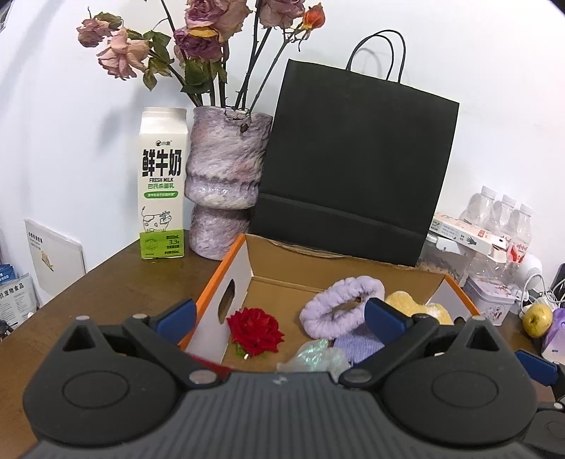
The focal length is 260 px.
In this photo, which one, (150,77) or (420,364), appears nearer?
(420,364)

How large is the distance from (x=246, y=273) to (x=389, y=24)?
0.502m

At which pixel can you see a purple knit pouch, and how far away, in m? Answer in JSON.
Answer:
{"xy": [357, 344], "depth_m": 0.271}

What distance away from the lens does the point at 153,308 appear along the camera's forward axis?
288mm

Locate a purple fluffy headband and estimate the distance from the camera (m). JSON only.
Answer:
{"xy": [339, 310], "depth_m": 0.288}

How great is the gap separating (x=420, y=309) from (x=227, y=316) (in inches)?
8.42

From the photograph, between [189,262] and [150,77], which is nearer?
[150,77]

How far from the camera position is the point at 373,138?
32.1cm

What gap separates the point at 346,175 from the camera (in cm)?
34.5

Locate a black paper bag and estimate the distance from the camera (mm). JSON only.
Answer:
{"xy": [353, 169], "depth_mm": 340}

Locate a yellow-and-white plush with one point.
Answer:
[434, 312]

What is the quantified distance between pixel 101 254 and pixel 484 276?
942 millimetres

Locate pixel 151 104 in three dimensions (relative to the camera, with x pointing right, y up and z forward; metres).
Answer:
(-0.274, 0.279, 0.461)

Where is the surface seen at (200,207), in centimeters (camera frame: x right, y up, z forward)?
(-12.7, 4.5, 40.4)

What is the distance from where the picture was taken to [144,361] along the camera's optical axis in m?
0.060

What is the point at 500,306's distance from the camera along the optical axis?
0.338 metres

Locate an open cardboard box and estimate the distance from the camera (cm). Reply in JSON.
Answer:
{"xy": [226, 272], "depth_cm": 28.1}

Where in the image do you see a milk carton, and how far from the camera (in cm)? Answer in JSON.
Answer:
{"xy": [162, 183], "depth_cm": 35.0}

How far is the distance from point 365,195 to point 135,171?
0.486 m

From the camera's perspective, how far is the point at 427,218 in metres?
0.335

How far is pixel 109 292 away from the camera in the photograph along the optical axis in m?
0.290

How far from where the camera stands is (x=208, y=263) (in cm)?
41.2
